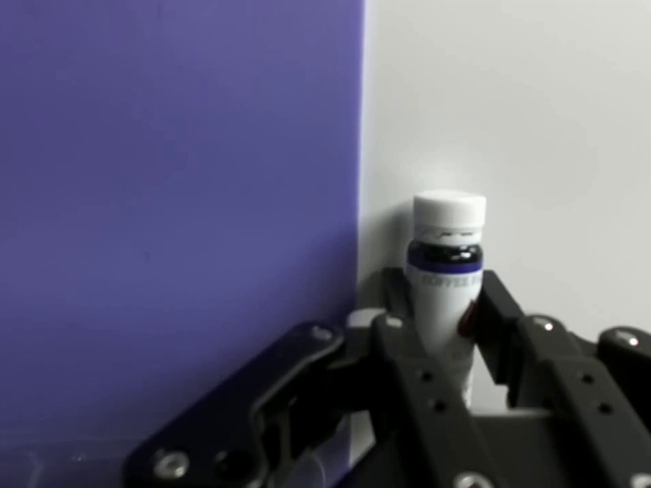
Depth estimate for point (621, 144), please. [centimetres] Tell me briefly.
The range from the camera to point (621, 144) is 16.8 cm.
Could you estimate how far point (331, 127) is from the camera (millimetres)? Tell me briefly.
In camera coordinates, point (331, 127) has a depth of 159 mm.
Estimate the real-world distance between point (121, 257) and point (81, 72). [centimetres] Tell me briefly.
Straight-line distance, point (121, 257) to point (81, 72): 5.7 cm.
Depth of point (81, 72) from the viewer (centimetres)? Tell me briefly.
In this image, the depth of point (81, 72) is roughly 14.9 cm.
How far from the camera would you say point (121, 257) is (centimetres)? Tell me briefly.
Along the camera's viewing axis, point (121, 257) is 16.7 cm out.
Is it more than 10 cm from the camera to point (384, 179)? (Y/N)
Y
